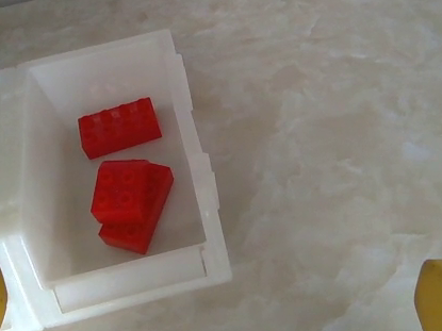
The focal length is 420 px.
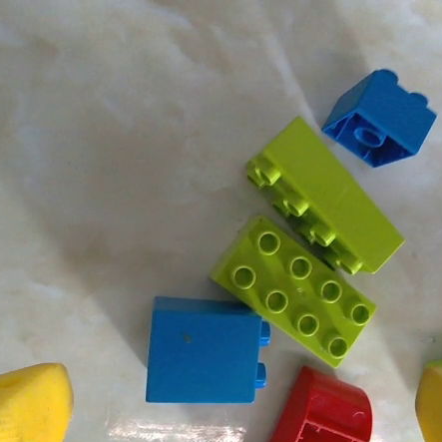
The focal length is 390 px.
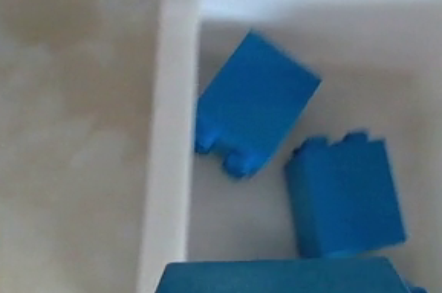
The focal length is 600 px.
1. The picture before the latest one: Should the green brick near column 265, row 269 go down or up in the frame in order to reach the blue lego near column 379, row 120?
up
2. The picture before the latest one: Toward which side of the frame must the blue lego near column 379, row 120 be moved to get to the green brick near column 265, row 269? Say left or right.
left
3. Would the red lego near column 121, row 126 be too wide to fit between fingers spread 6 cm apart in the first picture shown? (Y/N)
N
